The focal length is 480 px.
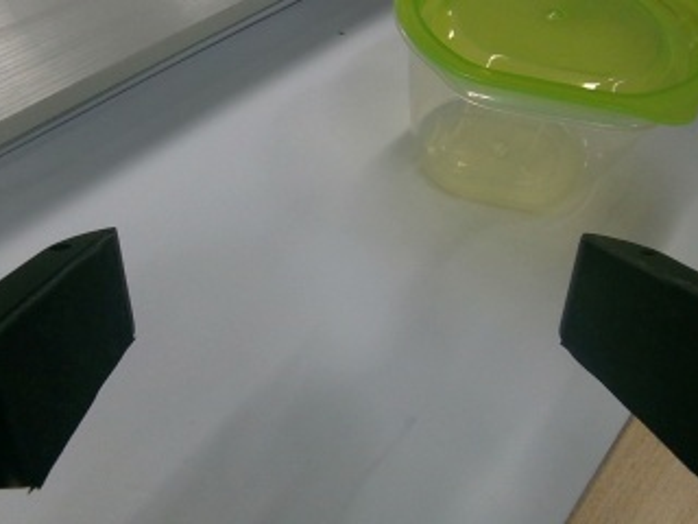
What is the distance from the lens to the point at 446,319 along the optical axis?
161mm

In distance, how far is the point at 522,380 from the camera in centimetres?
15.1

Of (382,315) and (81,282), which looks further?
(382,315)

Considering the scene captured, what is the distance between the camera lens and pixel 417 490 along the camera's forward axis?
130 mm

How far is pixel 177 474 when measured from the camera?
127mm

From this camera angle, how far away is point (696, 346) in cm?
6.9

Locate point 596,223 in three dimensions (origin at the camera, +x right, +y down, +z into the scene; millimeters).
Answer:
(95, -15, 190)

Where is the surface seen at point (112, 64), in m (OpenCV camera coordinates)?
(-0.107, -0.089, 0.205)

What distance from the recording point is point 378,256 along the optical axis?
0.570 feet

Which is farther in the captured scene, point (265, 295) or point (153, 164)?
point (153, 164)

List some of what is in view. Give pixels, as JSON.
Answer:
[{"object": "tub", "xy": [561, 99]}]

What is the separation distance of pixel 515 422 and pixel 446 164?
107 mm

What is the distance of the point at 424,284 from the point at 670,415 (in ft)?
0.323

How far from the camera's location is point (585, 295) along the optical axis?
0.089 metres

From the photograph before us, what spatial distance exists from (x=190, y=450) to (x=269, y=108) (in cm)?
15.2

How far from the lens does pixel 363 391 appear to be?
0.145m
